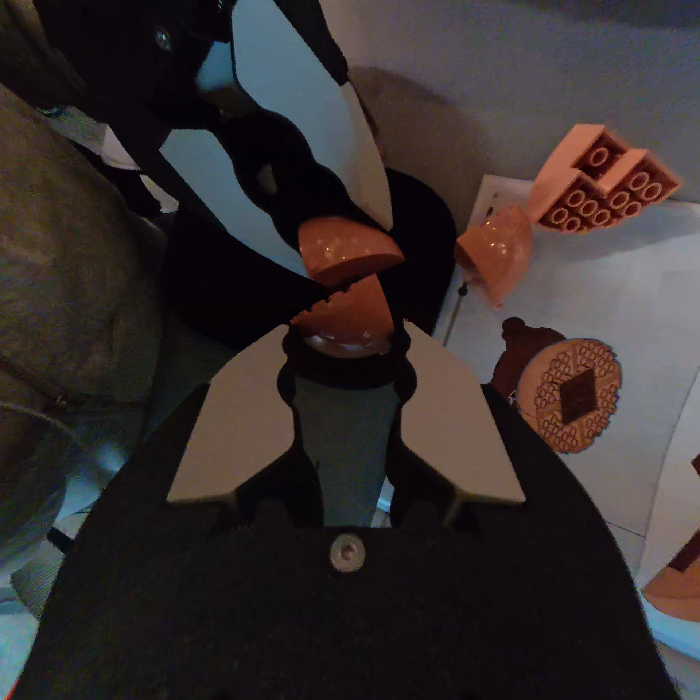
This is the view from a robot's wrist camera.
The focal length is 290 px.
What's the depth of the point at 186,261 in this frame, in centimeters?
19.6 centimeters

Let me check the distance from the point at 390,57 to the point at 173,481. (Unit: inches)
9.4 inches

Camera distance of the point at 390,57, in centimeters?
17.4 centimeters

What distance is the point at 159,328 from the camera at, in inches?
8.7 inches

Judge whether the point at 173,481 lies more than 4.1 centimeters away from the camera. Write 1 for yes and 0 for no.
1

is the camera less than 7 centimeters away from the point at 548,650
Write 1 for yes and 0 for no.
1

